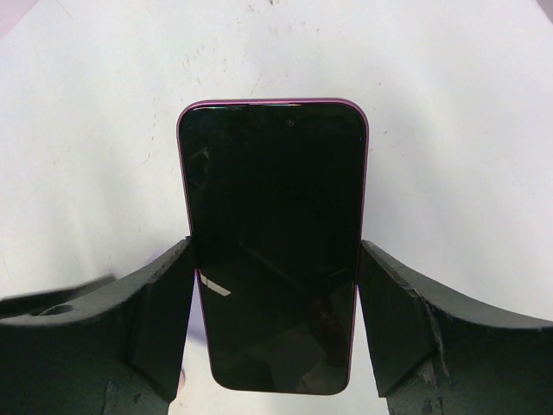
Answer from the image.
is the phone at 273,169 thinner than 3.5 cm across

no

How far off is the phone at 273,169 from whoever took this picture? Tell me briefly.

It's 12.7 cm away.

